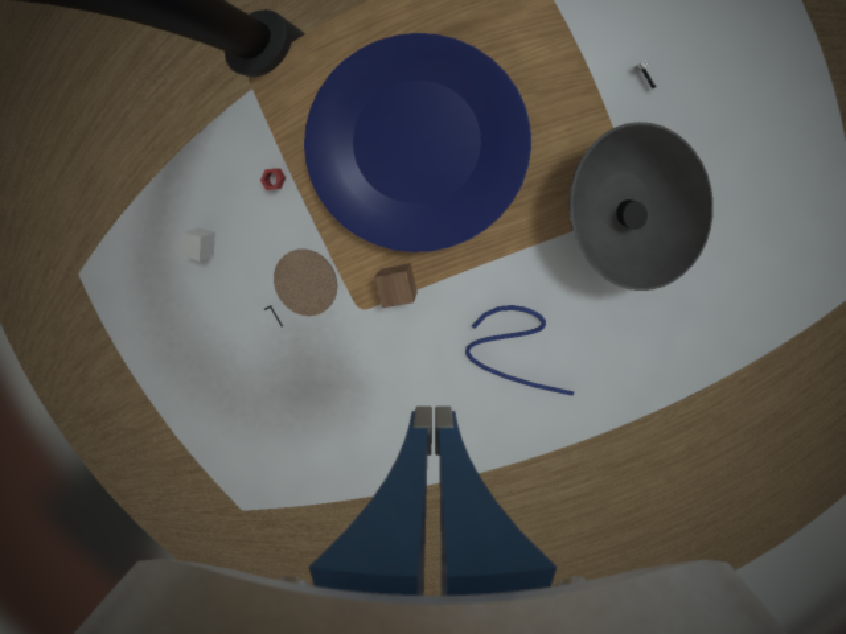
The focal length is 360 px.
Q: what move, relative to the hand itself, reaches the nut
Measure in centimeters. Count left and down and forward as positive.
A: [+20.0, -16.4, +27.4]
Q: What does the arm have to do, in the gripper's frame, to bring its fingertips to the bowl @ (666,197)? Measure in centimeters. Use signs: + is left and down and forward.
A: [-27.5, -14.8, +23.3]
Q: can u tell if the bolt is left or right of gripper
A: right
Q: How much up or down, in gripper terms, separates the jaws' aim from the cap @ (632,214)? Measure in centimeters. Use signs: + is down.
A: -12.1
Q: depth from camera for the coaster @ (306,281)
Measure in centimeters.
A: 43.6
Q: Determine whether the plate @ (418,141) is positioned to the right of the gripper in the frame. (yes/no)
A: no
